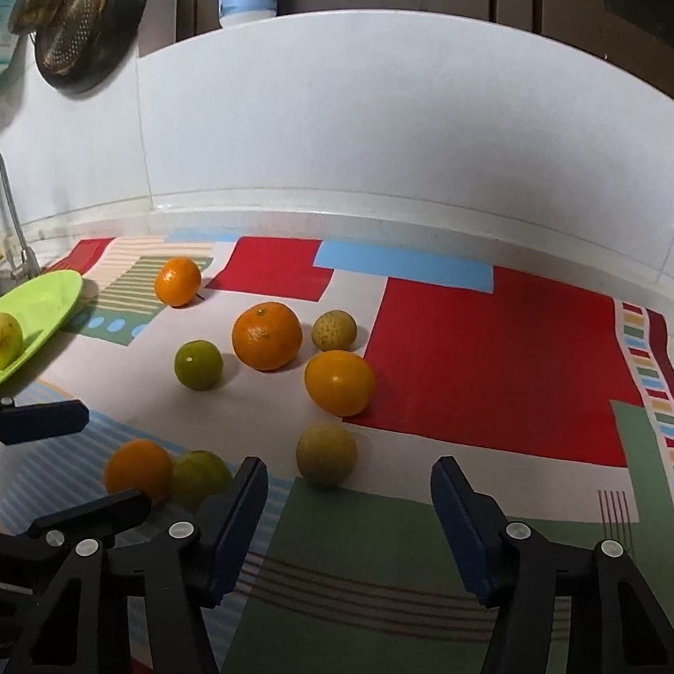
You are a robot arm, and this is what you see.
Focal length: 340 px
Query: Check whether the orange citrus located at (339,380) measures more than 1.8cm from side to side.
Result: Yes
Query: Checking: how far is the orange citrus located at (339,380) from my camera right now?
Result: 16cm
